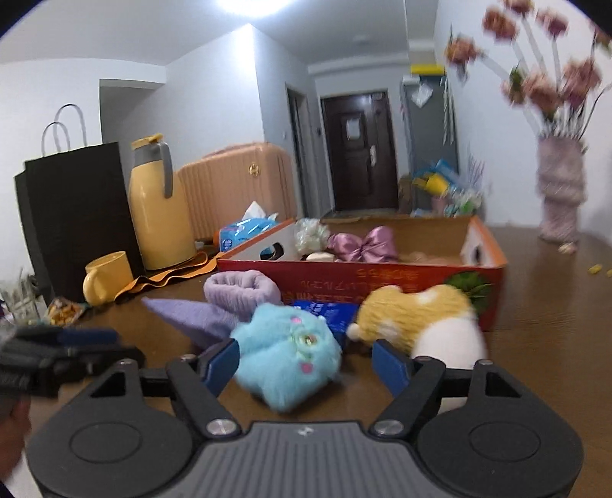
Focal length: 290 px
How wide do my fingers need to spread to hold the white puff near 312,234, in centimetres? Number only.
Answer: 6.1
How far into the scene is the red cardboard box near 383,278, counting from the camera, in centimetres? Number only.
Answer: 27.0
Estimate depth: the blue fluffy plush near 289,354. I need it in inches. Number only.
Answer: 8.1
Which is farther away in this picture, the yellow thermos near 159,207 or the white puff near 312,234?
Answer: yellow thermos
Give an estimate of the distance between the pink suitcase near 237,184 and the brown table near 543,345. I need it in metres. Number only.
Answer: 0.680
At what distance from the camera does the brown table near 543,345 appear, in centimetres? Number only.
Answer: 20.3
